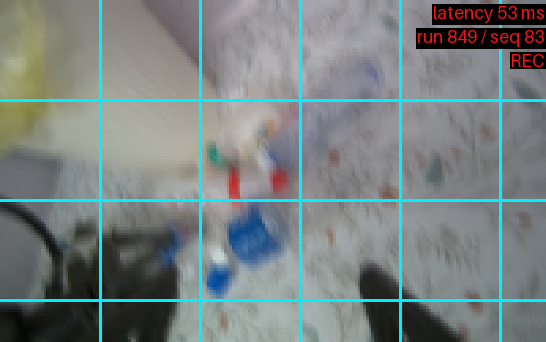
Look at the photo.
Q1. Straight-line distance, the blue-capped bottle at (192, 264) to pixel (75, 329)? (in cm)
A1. Looks like 11.3 cm.

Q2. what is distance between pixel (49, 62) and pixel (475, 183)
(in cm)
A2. 40.8 cm or so.

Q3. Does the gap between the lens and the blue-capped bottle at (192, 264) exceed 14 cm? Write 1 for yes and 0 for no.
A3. 1

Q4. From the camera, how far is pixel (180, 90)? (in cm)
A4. Roughly 28.5 cm.

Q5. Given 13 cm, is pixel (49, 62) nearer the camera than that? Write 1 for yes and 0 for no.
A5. 0

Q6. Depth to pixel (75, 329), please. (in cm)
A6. Somewhere near 18.8 cm.

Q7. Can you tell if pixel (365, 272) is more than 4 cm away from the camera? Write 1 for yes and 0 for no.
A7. 1

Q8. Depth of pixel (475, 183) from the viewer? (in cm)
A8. Pixel (475, 183) sits about 18.8 cm away.

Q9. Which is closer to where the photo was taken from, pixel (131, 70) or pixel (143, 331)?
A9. It's pixel (143, 331).

